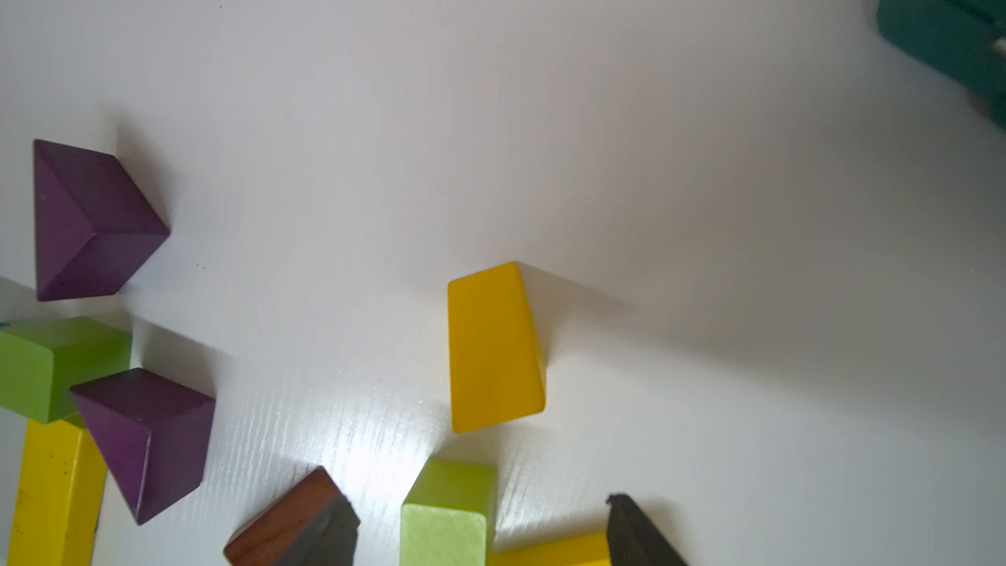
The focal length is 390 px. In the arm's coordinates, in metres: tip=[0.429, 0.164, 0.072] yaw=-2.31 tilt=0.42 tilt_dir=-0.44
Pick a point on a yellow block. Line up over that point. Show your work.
Yellow block: pixel (64, 465)
Spot straight below the gripper: (497, 421)
Offset right in the image ≈ -0.192 m
Offset up in the image ≈ -0.027 m
Image right, in the arm's axes = (cos(yaw), sin(yaw)) = (cos(-2.31), sin(-2.31)) = (-0.674, -0.739)
Image up, in the arm's axes = (-sin(yaw), cos(yaw)) = (0.739, -0.674)
Move = offset right · image right + offset up · image up = -0.192 · (-0.674, -0.739) + (-0.027) · (0.739, -0.674) = (0.109, 0.160) m
New position = tip + move = (0.429, 0.164) + (0.109, 0.160) = (0.538, 0.324) m
Distance to move = √(0.109² + 0.160²) = 0.194 m
Lined up before moving (within 0.02 m)? 0.194 ≥ 0.02, so no
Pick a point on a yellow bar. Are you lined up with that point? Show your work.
Yellow bar: pixel (498, 368)
Spot straight below the gripper: (497, 421)
Offset right in the image ≈ 0.002 m
Offset up in the image ≈ 0.028 m
Image right, in the arm's axes = (cos(yaw), sin(yaw)) = (cos(-2.31), sin(-2.31)) = (-0.674, -0.739)
Image up, in the arm's axes = (-sin(yaw), cos(yaw)) = (0.739, -0.674)
Move = offset right · image right + offset up · image up = 0.002 · (-0.674, -0.739) + 0.028 · (0.739, -0.674) = (0.019, -0.020) m
New position = tip + move = (0.429, 0.164) + (0.019, -0.020) = (0.448, 0.144) m
Distance to move = √(0.019² + (-0.020)²) = 0.028 m
Lined up (within 0.02 m)? 0.028 ≥ 0.02, so no
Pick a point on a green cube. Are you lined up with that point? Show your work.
Green cube: pixel (451, 500)
Spot straight below the gripper: (497, 421)
Offset right in the image ≈ -0.014 m
Offset up in the image ≈ -0.018 m
Image right, in the arm's axes = (cos(yaw), sin(yaw)) = (cos(-2.31), sin(-2.31)) = (-0.674, -0.739)
Image up, in the arm's axes = (-sin(yaw), cos(yaw)) = (0.739, -0.674)
Move = offset right · image right + offset up · image up = -0.014 · (-0.674, -0.739) + (-0.018) · (0.739, -0.674) = (-0.004, 0.022) m
New position = tip + move = (0.429, 0.164) + (-0.004, 0.022) = (0.425, 0.186) m
Distance to move = √((-0.004)² + 0.022²) = 0.022 m
Lined up (within 0.02 m)? 0.022 ≥ 0.02, so no
